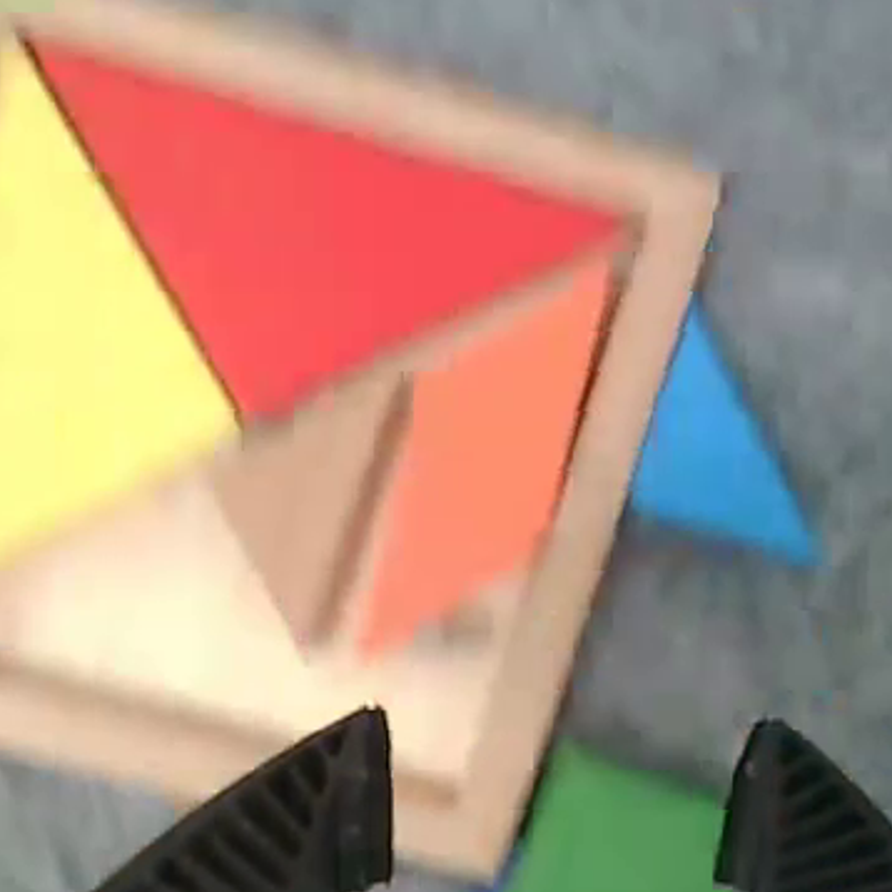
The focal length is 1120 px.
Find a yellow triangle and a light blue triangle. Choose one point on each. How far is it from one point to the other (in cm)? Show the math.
Yellow triangle: at (33, 374), depth ~ 19.1 cm
Light blue triangle: at (716, 459), depth ~ 19.2 cm
Gap in the image plane ~ 11.7 cm
Depth gap = 19.2 - 19.1 = 0.1 cm
Distance = sqrt(gap in the image plane**2 + depth gap**2) = sqrt(11.7**2 + 0.1**2) = 11.7 cm
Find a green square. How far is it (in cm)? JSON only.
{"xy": [616, 878], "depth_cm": 19.0}
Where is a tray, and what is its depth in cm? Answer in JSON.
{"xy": [641, 397], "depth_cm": 19.1}
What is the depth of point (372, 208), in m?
0.191
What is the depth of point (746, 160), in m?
0.197
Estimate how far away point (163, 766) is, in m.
0.190
